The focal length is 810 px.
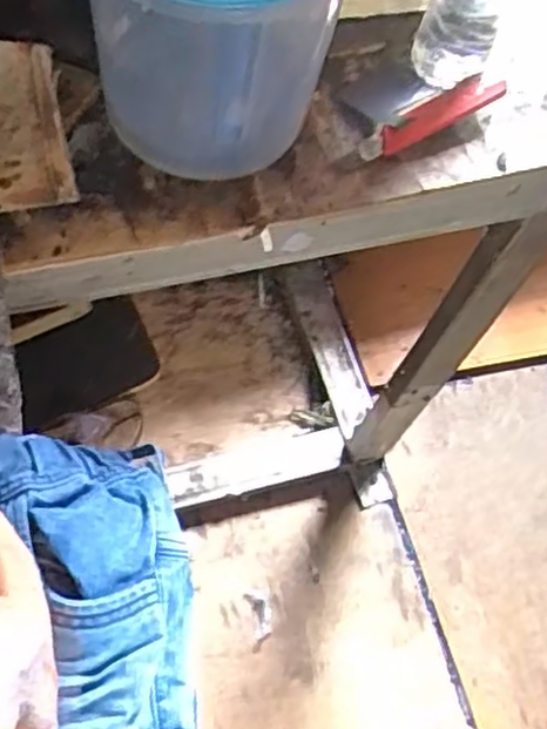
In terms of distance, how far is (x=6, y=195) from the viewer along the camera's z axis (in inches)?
21.70

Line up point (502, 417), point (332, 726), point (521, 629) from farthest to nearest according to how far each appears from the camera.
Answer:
point (502, 417)
point (521, 629)
point (332, 726)

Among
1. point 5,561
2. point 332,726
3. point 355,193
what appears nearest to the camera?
point 5,561

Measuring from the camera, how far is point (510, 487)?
150.4cm

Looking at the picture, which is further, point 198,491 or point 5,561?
point 198,491

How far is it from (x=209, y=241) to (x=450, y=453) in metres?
0.963

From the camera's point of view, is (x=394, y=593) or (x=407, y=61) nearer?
(x=407, y=61)

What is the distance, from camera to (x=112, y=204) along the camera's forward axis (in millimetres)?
638

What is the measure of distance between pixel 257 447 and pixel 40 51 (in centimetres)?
90.0

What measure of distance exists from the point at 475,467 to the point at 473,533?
0.398 ft

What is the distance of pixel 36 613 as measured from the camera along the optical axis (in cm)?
37.7

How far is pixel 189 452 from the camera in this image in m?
1.403

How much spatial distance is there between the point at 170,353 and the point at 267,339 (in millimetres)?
186

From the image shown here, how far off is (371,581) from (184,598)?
933 millimetres

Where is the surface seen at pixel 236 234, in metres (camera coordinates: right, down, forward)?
(-0.030, -0.104, 0.645)

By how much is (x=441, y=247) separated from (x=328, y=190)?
98.9 centimetres

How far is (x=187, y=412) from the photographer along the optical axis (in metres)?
1.426

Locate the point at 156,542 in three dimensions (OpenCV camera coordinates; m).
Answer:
(-0.070, 0.107, 0.480)

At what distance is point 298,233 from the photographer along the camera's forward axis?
679 mm

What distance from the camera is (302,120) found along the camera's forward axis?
719 mm

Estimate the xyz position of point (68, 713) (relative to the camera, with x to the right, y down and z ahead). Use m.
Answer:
(-0.106, 0.181, 0.412)

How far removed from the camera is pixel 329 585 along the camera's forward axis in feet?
4.468
